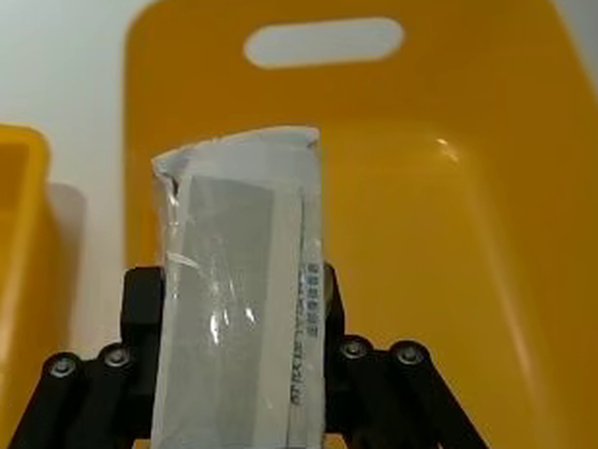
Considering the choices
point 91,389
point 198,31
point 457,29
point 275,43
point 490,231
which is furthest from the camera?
point 275,43

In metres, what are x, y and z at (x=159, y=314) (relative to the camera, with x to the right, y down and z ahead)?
(-0.028, 0.018, 0.153)

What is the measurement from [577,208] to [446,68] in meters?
0.110

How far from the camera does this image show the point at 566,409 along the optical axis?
0.374 m

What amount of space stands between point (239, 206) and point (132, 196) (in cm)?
16.5

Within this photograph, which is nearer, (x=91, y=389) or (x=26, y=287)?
(x=91, y=389)

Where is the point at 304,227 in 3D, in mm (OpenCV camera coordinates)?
(1, 0, 159)

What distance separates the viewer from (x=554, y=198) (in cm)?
37.4

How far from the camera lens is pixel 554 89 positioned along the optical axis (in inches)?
14.35

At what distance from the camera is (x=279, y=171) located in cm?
16.3

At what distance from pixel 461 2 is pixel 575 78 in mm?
71

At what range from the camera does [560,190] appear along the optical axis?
0.370m

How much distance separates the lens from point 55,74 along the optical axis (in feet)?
1.531

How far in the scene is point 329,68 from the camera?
1.347 feet

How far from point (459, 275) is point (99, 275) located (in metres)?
0.193

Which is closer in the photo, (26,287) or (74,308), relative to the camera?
(26,287)

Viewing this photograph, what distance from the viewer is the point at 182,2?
0.350 m

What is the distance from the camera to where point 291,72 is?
40.8cm

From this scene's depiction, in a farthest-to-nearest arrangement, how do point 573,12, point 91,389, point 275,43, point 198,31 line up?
1. point 573,12
2. point 275,43
3. point 198,31
4. point 91,389

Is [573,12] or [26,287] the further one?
[573,12]

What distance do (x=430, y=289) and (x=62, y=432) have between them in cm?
29.9

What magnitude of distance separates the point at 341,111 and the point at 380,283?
0.101m

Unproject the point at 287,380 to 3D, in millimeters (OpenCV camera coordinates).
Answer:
(-3, 29, 145)
